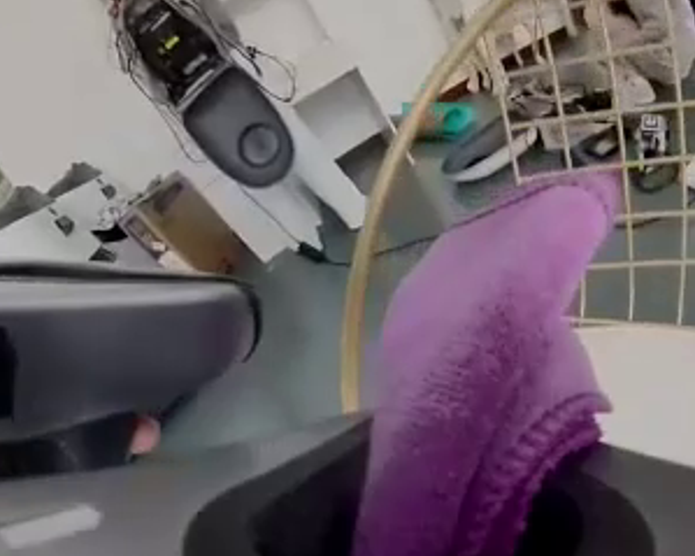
Now find how far pixel (282, 394) is from pixel (559, 166). Answer in feet. Answer in a sentence. The distance from pixel (559, 166) to pixel (282, 394) is 4.1 ft.
I need to know which of pixel (156, 170) and pixel (559, 166) is farther from the camera. Answer in a sentence. Of pixel (156, 170) and pixel (559, 166), the more distant from the viewpoint is pixel (156, 170).
Between pixel (298, 264) and pixel (159, 101), which is further from where the shot was taken? Answer in a sentence. Comparing how far pixel (159, 101) and pixel (298, 264) are from the camera, the farther is pixel (298, 264).
